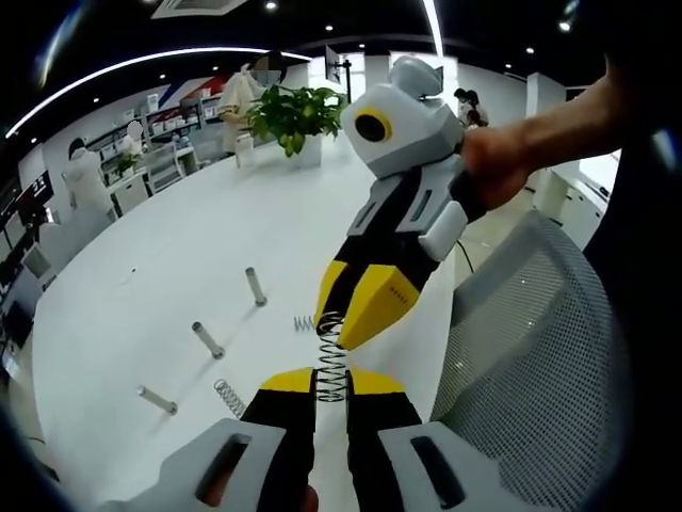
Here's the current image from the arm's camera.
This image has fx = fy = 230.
[INFO] shallower of point (272, 243) and point (252, 330): point (252, 330)
[INFO] camera-to-point (302, 288) distance: 31 centimeters
[INFO] point (418, 333) camera range: 25 centimeters
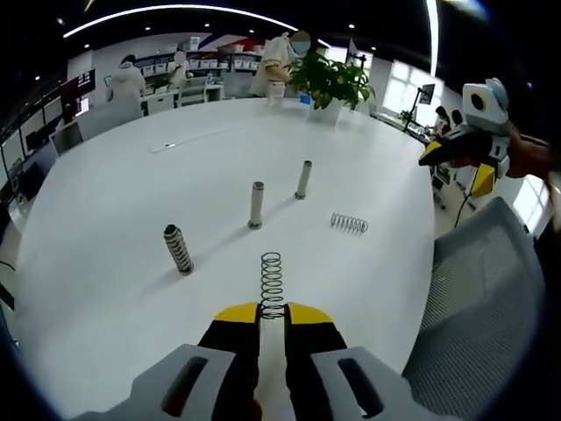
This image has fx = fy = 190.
[INFO] shallower of the fitted spring near (180, 253) and the held spring near (273, 280): the fitted spring
[INFO] camera-to-point (185, 253) distance: 15 centimeters
[INFO] point (362, 70) camera range: 51 centimeters
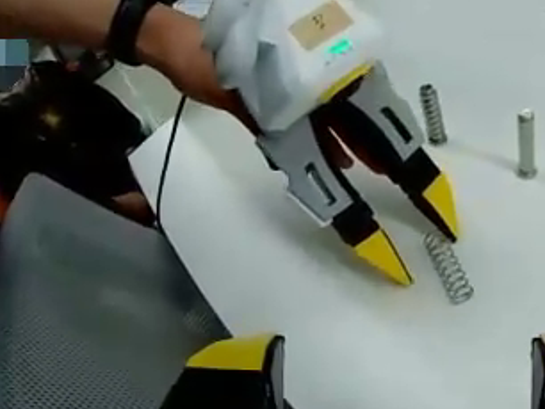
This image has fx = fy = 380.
[INFO] shallower of point (145, 86) and the bare short metal pin near (526, 144): the bare short metal pin near (526, 144)
[INFO] camera-to-point (414, 388) distance: 19 centimeters
[INFO] point (225, 256) camera range: 34 centimeters
